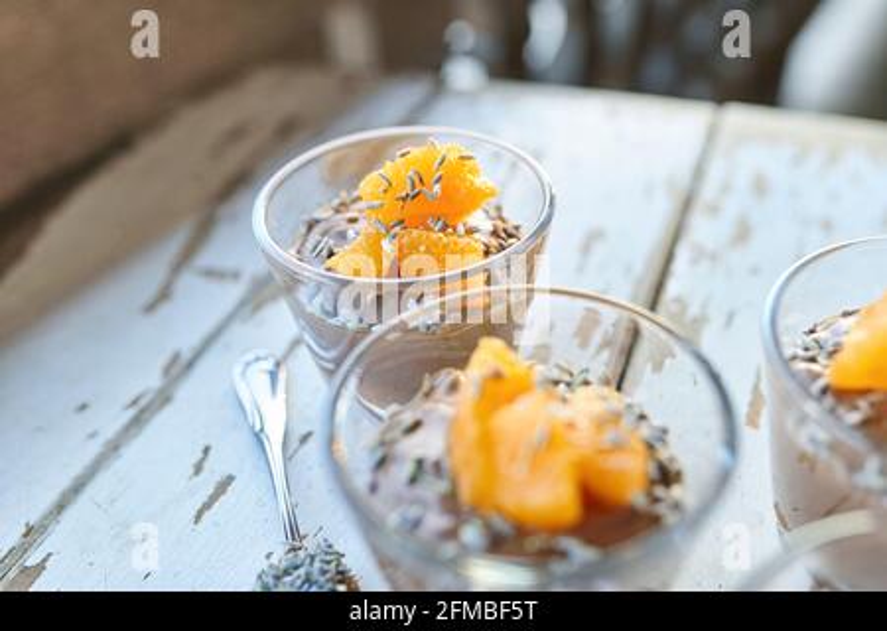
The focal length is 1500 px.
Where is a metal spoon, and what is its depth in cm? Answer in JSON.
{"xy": [272, 434], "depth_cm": 38.6}
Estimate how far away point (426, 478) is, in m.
0.30
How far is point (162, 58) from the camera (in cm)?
57.2
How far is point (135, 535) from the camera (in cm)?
36.3
